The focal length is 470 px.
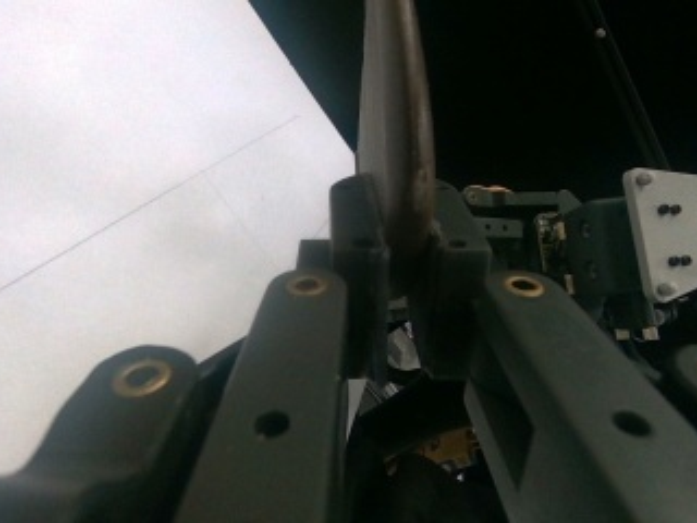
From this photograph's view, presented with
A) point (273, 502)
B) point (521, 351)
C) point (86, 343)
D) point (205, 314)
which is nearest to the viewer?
point (273, 502)

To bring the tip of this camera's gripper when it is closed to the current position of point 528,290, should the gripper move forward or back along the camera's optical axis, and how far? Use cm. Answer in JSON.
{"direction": "back", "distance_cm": 2.9}

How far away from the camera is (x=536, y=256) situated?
0.769ft

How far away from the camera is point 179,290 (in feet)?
0.872

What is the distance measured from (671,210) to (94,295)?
26.2cm

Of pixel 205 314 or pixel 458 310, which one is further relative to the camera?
pixel 205 314

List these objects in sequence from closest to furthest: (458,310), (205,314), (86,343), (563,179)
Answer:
(458,310) → (86,343) → (205,314) → (563,179)

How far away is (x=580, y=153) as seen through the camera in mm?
1149

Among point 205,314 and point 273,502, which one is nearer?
point 273,502

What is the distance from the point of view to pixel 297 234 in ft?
1.260

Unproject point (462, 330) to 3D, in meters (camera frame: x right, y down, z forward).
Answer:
(0.022, 0.013, 0.089)

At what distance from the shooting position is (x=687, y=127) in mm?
1030

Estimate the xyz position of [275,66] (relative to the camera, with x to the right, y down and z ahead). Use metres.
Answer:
(-0.074, -0.198, 0.479)

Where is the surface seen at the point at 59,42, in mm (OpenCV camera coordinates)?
(-165, -125, 271)

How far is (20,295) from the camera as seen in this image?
199mm

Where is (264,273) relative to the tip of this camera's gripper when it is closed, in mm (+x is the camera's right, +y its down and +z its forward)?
(-65, 13, 225)

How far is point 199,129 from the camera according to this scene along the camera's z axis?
340 mm

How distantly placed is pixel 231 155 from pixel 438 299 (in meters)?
0.304

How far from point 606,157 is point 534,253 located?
1080mm

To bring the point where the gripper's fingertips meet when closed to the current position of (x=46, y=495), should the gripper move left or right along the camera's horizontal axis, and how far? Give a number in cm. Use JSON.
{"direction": "left", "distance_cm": 3.3}

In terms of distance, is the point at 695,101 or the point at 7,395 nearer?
the point at 7,395

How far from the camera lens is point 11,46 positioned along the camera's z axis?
24.5cm

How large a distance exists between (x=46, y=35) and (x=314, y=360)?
0.969 feet

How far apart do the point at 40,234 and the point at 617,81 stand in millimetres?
1165

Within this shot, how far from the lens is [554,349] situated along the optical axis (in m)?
0.064

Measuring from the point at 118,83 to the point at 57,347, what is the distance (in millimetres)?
175

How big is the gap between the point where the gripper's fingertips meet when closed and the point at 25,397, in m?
0.163
